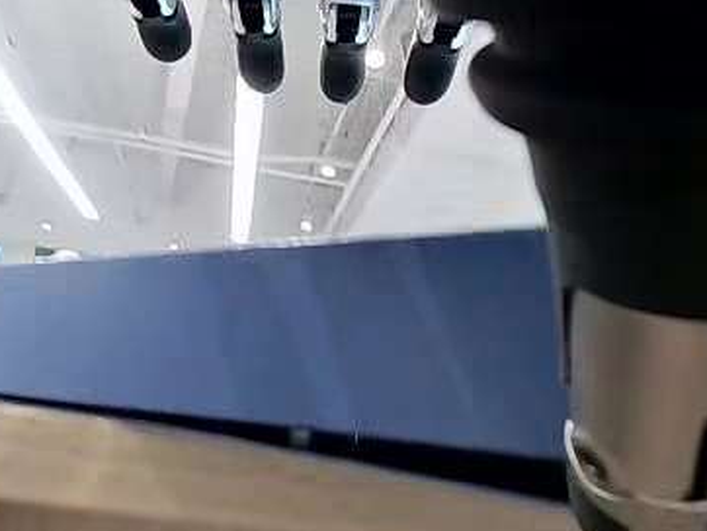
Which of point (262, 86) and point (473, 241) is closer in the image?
point (473, 241)

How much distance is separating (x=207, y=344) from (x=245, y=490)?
31 millimetres

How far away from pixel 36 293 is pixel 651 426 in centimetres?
13.9

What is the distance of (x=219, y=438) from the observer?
0.119 metres

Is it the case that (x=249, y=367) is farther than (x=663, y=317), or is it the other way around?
(x=249, y=367)

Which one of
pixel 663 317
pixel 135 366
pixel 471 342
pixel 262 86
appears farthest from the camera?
pixel 262 86

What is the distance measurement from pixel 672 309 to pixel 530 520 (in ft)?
0.206

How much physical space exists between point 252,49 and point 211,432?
106mm

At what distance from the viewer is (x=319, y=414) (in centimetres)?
11.6

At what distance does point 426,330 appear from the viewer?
115 millimetres

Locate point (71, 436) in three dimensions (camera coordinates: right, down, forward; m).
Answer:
(-0.054, 0.032, 0.113)

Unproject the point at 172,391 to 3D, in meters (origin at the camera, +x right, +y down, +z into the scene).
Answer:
(-0.038, 0.026, 0.127)

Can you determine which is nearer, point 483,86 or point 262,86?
point 483,86

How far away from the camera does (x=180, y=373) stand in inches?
5.04

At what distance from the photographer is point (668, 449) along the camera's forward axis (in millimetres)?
72

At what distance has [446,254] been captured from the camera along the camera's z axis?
0.118 meters

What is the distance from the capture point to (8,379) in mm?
141

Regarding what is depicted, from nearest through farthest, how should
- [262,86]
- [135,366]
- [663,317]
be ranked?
1. [663,317]
2. [135,366]
3. [262,86]

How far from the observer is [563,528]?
0.113 metres

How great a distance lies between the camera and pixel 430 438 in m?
0.108

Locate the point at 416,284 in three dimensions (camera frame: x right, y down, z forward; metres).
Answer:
(0.012, 0.003, 0.118)

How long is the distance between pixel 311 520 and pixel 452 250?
0.056 m
